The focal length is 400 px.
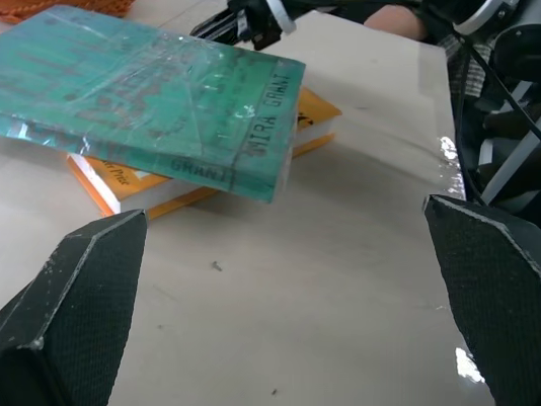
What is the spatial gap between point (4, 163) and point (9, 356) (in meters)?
0.25

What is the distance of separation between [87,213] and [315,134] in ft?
0.62

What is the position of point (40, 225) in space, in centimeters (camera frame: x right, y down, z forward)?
(-13.3, 1.3, 22.4)

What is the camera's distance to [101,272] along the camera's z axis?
0.238 feet

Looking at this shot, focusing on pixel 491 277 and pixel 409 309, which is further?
pixel 409 309

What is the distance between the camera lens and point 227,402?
0.569ft

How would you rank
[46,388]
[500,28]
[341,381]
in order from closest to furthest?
[46,388]
[341,381]
[500,28]

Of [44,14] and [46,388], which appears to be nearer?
[46,388]

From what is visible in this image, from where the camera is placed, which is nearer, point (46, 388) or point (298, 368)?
point (46, 388)

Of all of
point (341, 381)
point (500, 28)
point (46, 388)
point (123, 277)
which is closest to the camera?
point (46, 388)

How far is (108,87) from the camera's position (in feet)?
0.83

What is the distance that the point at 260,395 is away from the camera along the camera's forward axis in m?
0.18

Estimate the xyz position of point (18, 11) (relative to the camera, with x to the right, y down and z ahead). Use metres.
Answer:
(-0.255, -0.195, 0.385)

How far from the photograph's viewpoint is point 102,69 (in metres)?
0.27

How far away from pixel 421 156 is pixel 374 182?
0.241 ft

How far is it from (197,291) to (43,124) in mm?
127

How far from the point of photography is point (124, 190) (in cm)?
21.8

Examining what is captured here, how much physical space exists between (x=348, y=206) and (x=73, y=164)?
192 mm

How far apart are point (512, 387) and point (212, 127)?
0.649 feet

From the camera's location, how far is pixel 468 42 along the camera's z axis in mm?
306

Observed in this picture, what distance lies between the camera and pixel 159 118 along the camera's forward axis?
235 millimetres

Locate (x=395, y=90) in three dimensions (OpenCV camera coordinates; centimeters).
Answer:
(14.1, -12.7, 45.6)

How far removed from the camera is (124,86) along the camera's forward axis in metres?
0.26
